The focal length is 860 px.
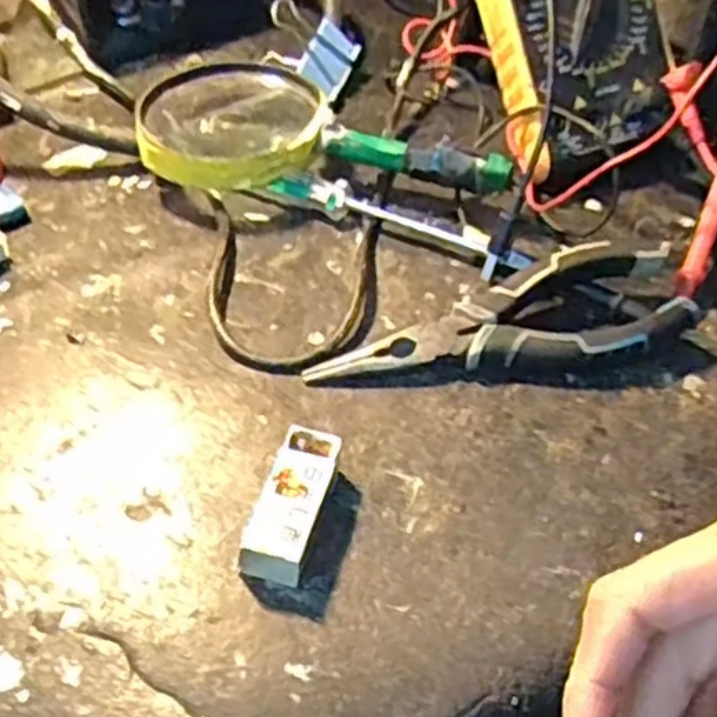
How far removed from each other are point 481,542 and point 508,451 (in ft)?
0.146

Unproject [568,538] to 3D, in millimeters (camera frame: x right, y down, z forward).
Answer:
(78, 68, 321)

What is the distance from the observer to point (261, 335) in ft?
1.282

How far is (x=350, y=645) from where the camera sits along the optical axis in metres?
0.287

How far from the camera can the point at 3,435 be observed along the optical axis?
1.132 ft

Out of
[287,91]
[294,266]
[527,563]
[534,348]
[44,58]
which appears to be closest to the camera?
[527,563]

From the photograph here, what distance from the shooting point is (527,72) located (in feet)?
1.459

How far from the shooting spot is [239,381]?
36.8 cm

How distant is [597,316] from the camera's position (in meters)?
0.405

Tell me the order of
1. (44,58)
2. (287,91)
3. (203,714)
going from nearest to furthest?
(203,714) → (287,91) → (44,58)

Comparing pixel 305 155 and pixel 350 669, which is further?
pixel 305 155

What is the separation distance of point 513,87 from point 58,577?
0.316m

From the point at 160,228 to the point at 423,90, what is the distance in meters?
0.179

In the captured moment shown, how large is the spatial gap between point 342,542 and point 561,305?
160 mm

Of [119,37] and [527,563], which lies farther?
[119,37]

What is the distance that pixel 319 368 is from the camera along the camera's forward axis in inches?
14.73

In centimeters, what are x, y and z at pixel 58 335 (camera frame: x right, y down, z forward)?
(-13.5, -0.9, 38.6)

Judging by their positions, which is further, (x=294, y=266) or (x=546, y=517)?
(x=294, y=266)

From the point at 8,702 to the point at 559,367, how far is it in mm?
253

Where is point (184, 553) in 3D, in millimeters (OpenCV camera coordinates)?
(-65, 73, 310)

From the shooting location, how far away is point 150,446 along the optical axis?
0.343m

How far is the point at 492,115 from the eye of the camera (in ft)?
1.667

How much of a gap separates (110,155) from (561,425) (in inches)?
11.07
